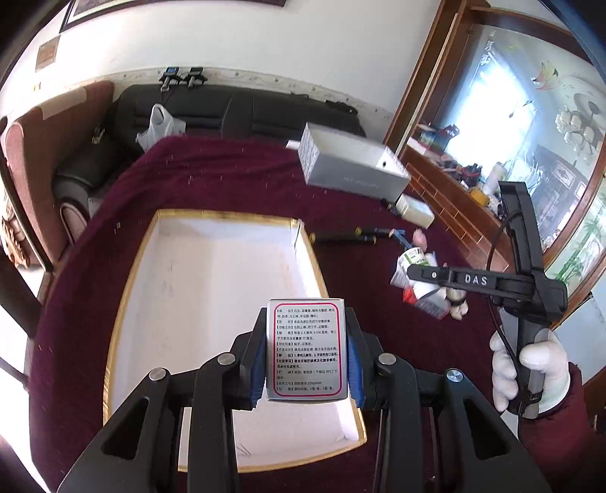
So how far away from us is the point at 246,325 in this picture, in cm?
25.4 cm

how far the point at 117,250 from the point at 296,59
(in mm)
1707 mm

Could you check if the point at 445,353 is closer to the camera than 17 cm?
nope

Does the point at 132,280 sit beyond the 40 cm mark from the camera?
nope

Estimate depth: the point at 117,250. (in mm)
257 mm

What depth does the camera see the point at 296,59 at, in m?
1.211 m

